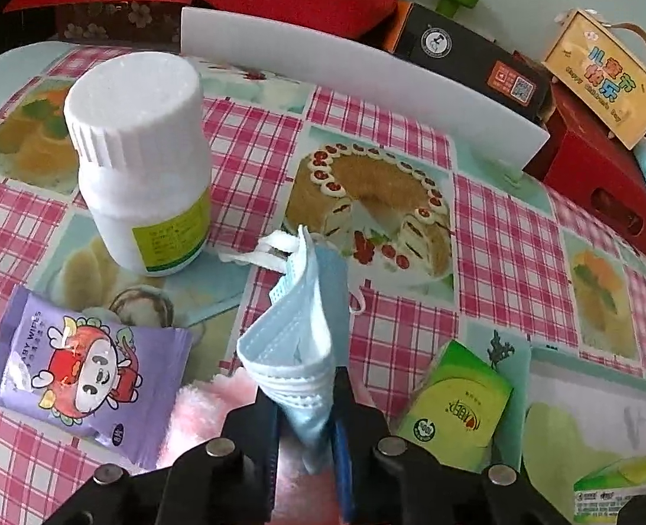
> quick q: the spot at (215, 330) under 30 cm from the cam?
Yes.
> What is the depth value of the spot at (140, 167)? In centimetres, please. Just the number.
10.7
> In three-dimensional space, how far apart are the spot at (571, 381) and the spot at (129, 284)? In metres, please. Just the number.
0.287
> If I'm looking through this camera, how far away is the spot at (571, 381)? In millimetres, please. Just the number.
201
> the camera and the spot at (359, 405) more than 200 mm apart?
No.
